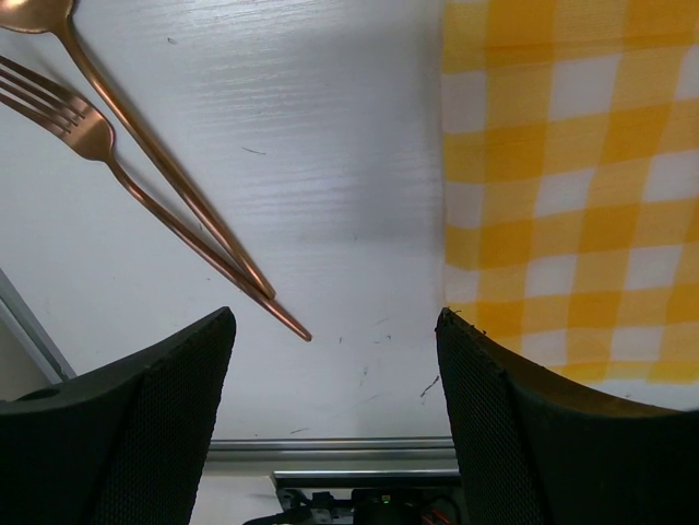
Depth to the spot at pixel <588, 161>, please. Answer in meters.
Estimated at 0.192m.

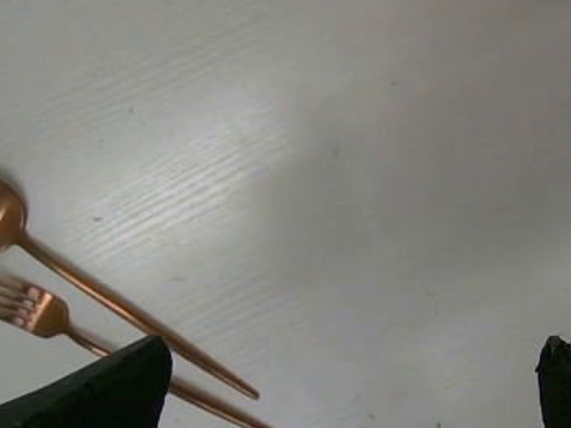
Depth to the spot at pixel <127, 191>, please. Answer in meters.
Estimated at 0.381m.

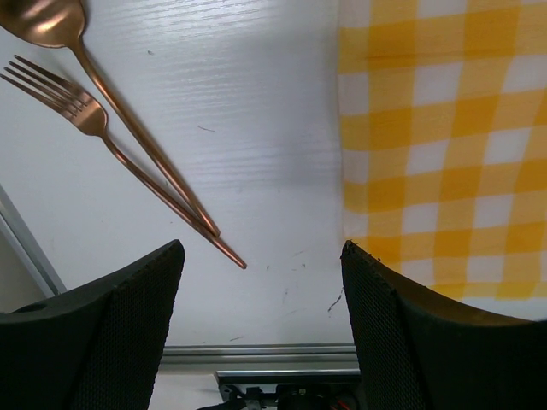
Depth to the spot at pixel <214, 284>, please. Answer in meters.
Estimated at 0.314m.

